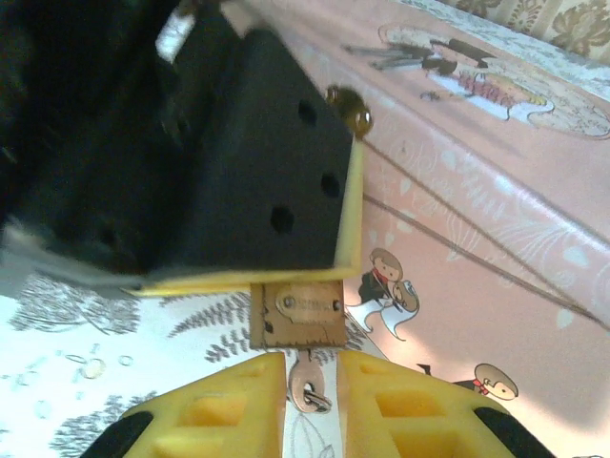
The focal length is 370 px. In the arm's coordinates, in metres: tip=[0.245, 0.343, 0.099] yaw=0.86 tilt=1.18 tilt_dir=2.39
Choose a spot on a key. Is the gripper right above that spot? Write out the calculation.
Key: pixel (310, 389)
Going straight down, the gripper lands at: (307, 394)
Gap right in the picture ~ 0.002 m
Gap up in the picture ~ 0.002 m
Picture right, in the arm's axes = (cos(yaw), sin(yaw)) = (cos(0.86), sin(0.86)) = (0.652, 0.758)
Picture up, in the arm's axes = (-sin(yaw), cos(yaw)) = (-0.758, 0.652)
Move = gap right * picture right + gap up * picture up = 0.002 * (0.652, 0.758) + 0.002 * (-0.758, 0.652) = (0.000, 0.003) m
New position = tip + move = (0.245, 0.343) + (0.000, 0.003) = (0.245, 0.346) m
Distance to move = sqrt(0.000**2 + 0.003**2) = 0.003 m
Lined up (within 0.02 m)? 0.003 < 0.02, so yes
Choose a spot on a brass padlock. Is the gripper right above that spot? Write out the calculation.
Brass padlock: pixel (297, 316)
Going straight down, the gripper lands at: (307, 394)
Gap right in the picture ~ -0.003 m
Gap up in the picture ~ 0.013 m
Picture right, in the arm's axes = (cos(yaw), sin(yaw)) = (cos(0.86), sin(0.86)) = (0.652, 0.758)
Picture up, in the arm's axes = (-sin(yaw), cos(yaw)) = (-0.758, 0.652)
Move = gap right * picture right + gap up * picture up = -0.003 * (0.652, 0.758) + 0.013 * (-0.758, 0.652) = (-0.012, 0.006) m
New position = tip + move = (0.245, 0.343) + (-0.012, 0.006) = (0.233, 0.349) m
Distance to move = sqrt((-0.012)**2 + 0.006**2) = 0.013 m
Lined up (within 0.02 m)? 0.013 < 0.02, so yes
